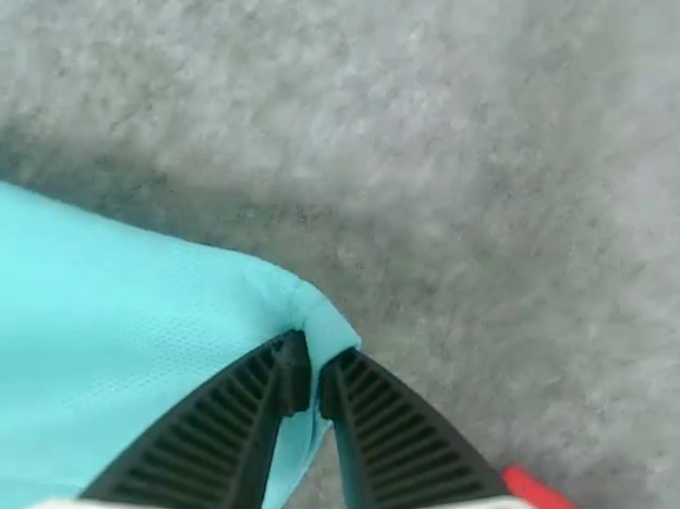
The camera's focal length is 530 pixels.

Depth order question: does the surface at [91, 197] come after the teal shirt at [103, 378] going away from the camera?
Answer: Yes
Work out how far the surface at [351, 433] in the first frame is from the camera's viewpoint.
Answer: Looking through the camera, the surface at [351, 433] in the first frame is about 9.7 centimetres away.
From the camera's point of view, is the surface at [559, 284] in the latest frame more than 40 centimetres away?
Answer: No
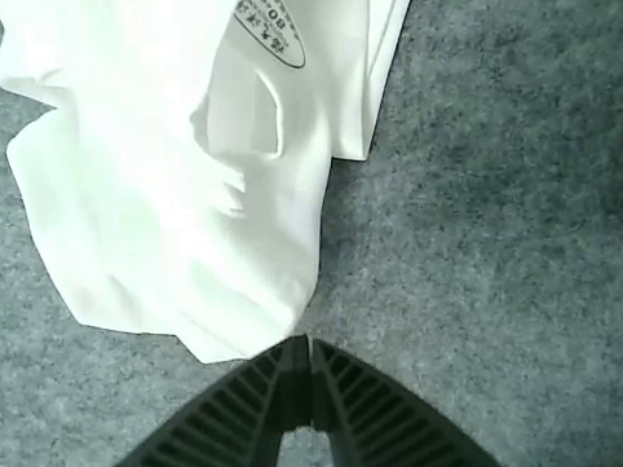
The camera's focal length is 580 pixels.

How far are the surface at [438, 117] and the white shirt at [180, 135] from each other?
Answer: The surface at [438, 117] and the white shirt at [180, 135] are 9.1 centimetres apart.
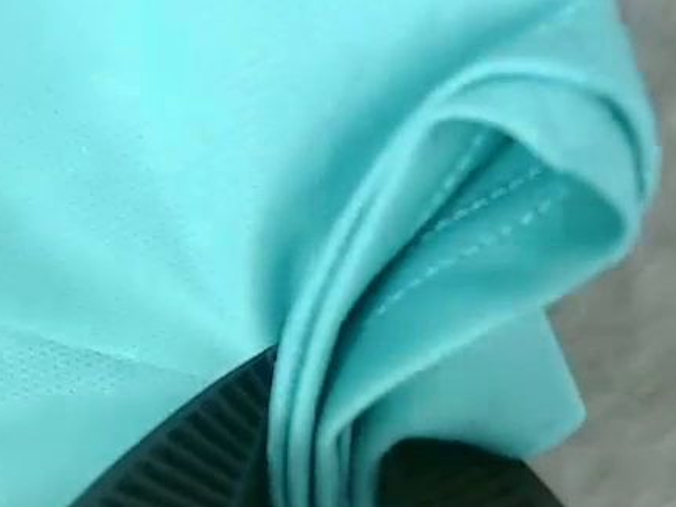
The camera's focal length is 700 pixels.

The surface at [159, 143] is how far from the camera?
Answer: From the lens, the surface at [159, 143] is about 12.4 centimetres away.
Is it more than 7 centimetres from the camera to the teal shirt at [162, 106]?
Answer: Yes
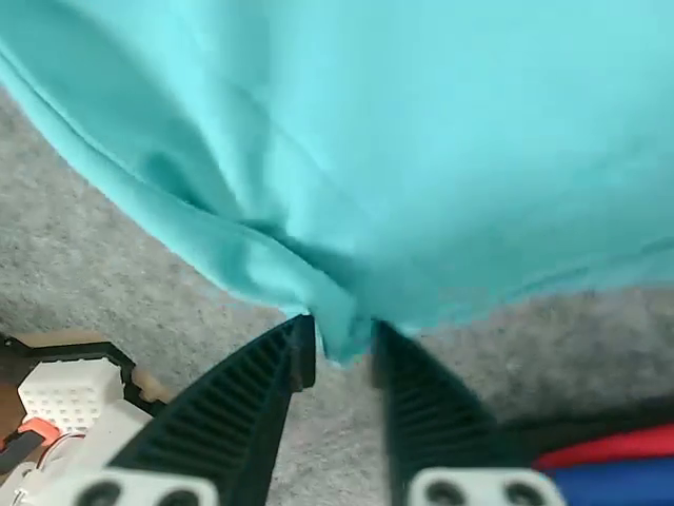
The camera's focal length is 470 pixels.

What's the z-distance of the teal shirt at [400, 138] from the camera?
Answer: The z-distance from the camera to the teal shirt at [400, 138] is 13.1 centimetres.
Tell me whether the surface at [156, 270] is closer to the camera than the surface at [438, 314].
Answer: No
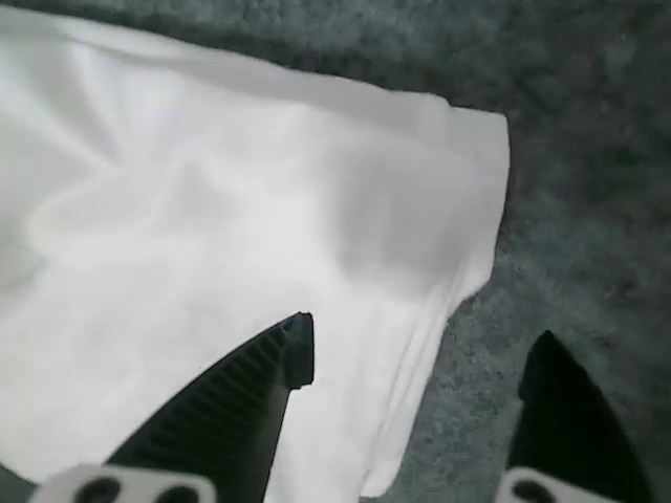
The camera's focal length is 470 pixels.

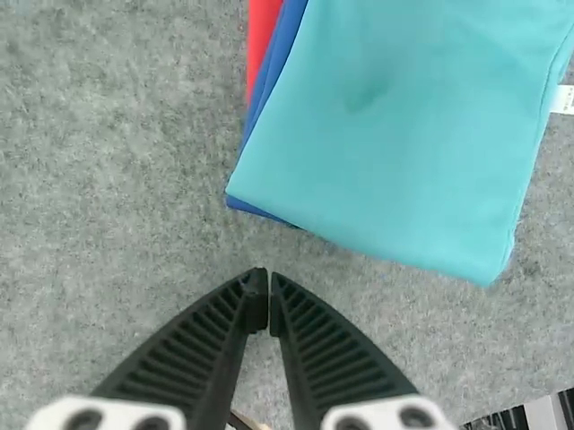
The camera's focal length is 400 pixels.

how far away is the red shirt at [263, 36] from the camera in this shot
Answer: The camera is separated from the red shirt at [263, 36] by 23.7 centimetres.
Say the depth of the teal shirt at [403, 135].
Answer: The camera sees the teal shirt at [403, 135] at a depth of 20.0 centimetres.
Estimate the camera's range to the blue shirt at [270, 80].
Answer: The blue shirt at [270, 80] lies at roughly 21.9 centimetres from the camera.
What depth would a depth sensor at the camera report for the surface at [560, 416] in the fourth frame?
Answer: The range from the camera to the surface at [560, 416] in the fourth frame is 19.6 centimetres.
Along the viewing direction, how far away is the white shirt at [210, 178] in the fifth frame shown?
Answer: The photo places the white shirt at [210, 178] in the fifth frame shown at a depth of 15.3 centimetres.
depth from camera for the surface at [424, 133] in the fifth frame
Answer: Seen from the camera, the surface at [424, 133] in the fifth frame lies at a depth of 14.8 centimetres.
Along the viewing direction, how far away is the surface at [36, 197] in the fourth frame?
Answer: The surface at [36, 197] in the fourth frame has a depth from the camera of 18.3 centimetres.
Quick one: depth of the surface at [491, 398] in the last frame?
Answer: Measured from the camera, the surface at [491, 398] in the last frame is 30.7 centimetres away.
